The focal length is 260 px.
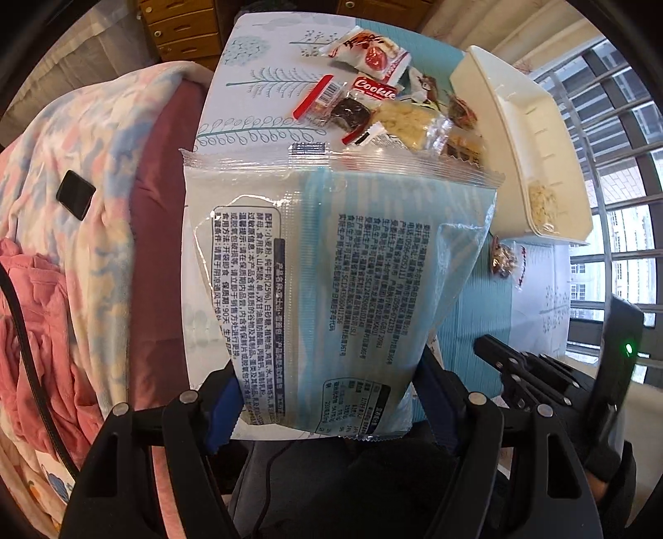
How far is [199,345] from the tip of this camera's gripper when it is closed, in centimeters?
18.5

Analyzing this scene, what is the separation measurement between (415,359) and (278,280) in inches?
2.40

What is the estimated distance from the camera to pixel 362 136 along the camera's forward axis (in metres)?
0.24

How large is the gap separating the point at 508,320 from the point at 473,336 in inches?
3.01

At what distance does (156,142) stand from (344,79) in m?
0.36

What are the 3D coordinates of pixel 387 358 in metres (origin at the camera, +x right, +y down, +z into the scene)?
(0.022, 0.029, 0.093)

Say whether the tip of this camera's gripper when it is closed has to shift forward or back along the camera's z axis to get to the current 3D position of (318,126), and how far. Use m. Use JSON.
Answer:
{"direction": "forward", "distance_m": 0.138}

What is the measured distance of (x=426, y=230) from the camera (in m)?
0.07

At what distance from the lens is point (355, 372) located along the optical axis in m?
0.10

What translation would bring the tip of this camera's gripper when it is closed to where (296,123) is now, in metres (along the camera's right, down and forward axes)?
(-0.041, -0.225, 0.133)

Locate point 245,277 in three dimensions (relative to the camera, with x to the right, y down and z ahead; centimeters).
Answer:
(-2.7, -0.1, 7.8)

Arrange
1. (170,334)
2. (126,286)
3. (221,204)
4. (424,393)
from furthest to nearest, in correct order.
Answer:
(170,334), (126,286), (424,393), (221,204)

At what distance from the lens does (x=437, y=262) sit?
79 mm

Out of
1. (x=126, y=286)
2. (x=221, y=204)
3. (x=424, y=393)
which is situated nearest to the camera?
(x=221, y=204)

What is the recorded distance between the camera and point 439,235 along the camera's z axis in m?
0.07

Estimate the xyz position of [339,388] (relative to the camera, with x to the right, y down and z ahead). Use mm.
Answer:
(4, 44, 99)

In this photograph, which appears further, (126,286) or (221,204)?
(126,286)

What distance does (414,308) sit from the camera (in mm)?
85

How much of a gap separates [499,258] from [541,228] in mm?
137

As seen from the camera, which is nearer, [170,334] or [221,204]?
[221,204]

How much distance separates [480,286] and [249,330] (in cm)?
31.9

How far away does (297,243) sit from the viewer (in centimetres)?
7.4

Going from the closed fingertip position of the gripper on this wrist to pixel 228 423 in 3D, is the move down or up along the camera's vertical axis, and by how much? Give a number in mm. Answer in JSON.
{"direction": "down", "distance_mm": 18}

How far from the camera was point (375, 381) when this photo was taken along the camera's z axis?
0.10 meters

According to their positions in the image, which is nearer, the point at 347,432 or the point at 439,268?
the point at 439,268

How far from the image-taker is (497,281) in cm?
31.0

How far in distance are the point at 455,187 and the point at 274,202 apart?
0.188ft
